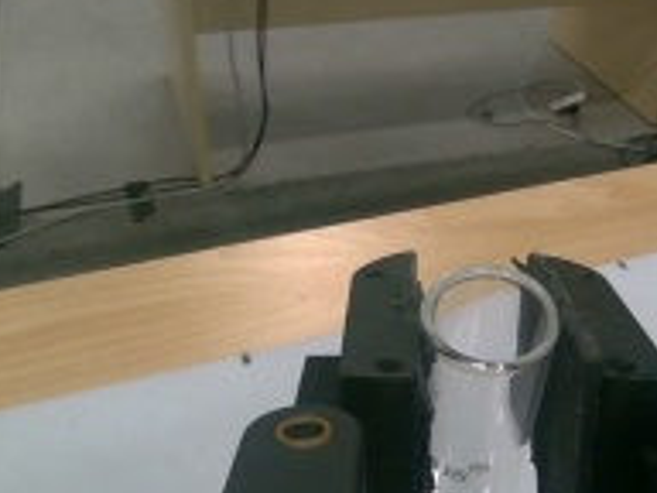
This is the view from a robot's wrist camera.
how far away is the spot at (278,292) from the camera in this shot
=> 0.39 m
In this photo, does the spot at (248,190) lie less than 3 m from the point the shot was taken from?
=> yes
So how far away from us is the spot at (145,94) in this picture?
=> 2.00 m
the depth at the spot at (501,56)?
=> 2.19 m
